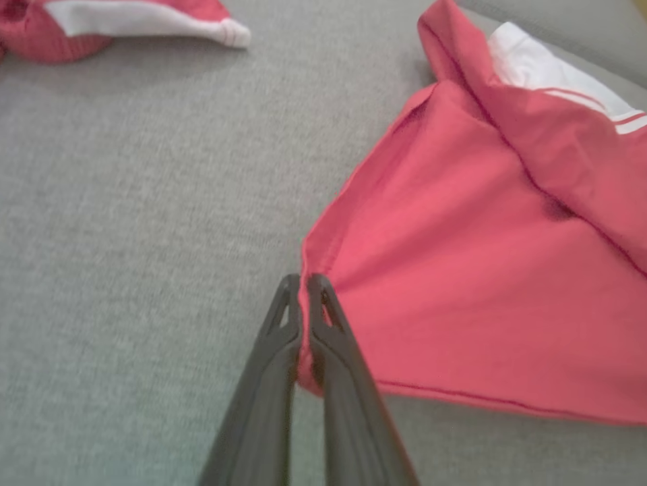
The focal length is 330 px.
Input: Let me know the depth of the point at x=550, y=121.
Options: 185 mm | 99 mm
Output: 185 mm
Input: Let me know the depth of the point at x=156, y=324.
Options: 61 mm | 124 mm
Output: 124 mm
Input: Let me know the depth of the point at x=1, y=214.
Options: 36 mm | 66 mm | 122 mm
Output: 122 mm
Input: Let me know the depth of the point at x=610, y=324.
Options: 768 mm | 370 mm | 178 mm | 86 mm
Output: 178 mm
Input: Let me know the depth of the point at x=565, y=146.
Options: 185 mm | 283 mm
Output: 185 mm
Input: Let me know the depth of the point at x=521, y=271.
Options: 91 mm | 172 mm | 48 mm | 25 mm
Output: 172 mm
